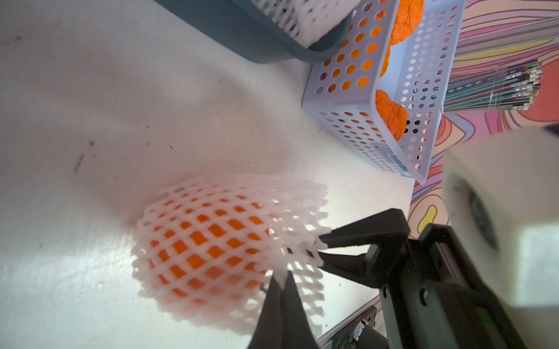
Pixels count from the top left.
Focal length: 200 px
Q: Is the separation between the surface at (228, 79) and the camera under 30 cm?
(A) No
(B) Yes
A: B
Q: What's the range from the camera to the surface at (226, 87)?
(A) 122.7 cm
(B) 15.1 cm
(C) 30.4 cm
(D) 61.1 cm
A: B
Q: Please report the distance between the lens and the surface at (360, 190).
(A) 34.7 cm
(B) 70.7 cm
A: A
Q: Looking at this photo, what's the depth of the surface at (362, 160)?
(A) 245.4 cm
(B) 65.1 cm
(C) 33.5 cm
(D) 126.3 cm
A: C
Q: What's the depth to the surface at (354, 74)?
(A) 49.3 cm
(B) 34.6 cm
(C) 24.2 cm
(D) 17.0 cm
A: D
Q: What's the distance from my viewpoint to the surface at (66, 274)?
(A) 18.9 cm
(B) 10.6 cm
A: B
